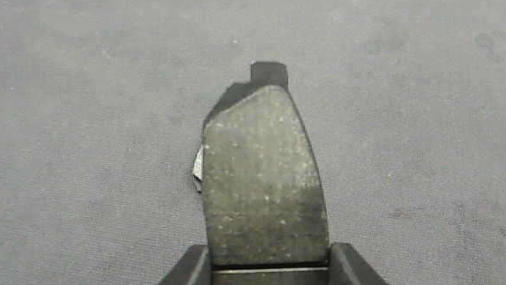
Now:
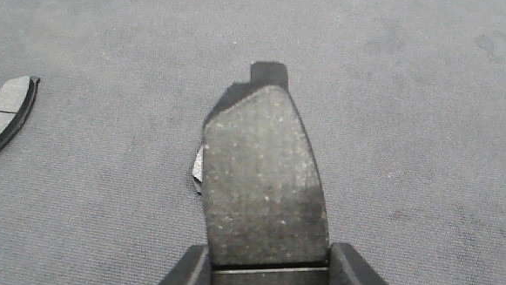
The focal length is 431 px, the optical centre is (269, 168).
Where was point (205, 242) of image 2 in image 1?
[205, 242]
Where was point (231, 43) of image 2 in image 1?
[231, 42]
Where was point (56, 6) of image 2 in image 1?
[56, 5]
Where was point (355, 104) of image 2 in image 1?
[356, 103]
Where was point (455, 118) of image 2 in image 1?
[455, 117]
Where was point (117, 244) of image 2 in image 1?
[117, 243]
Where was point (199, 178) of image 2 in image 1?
[200, 177]
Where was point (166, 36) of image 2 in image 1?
[167, 35]
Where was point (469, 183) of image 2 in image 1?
[469, 182]
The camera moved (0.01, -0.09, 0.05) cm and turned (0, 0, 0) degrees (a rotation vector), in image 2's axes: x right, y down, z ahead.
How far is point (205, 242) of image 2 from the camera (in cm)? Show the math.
Same point in image 1: (205, 242)
Lens distortion: small
Corrected for the turn = (205, 242) rotated by (0, 0, 0) degrees = (205, 242)
Shift in x = 205 - 205 = 0 px, too small to triangulate
Depth ≈ 35.1 cm
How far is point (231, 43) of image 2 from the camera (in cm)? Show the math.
Same point in image 1: (231, 42)
Lens distortion: small
Corrected for the turn = (231, 42) rotated by (0, 0, 0) degrees = (231, 42)
Shift in y = 42 - 43 = -1 px, too small to triangulate
Depth ≈ 47.9 cm
